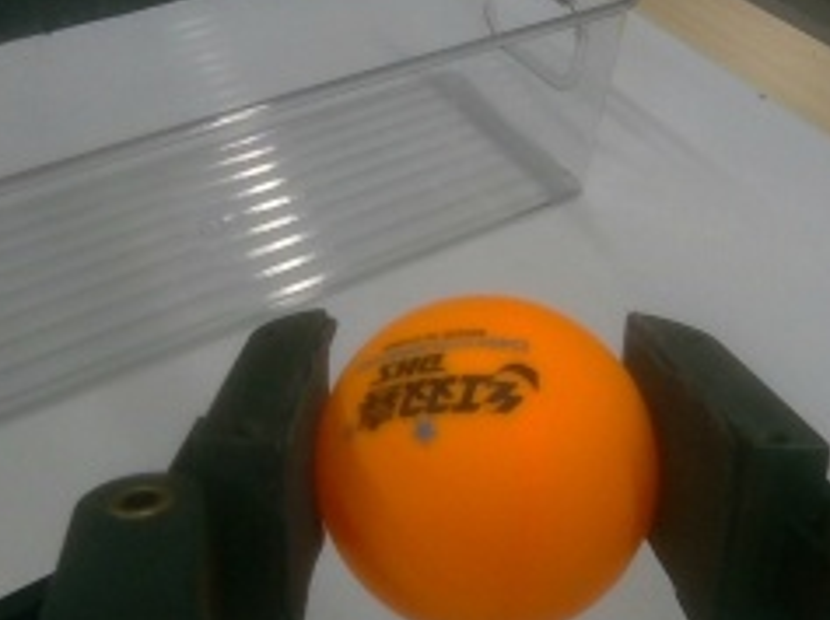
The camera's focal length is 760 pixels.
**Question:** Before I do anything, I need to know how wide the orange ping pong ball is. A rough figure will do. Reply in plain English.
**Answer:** The orange ping pong ball: about 0.04 m.

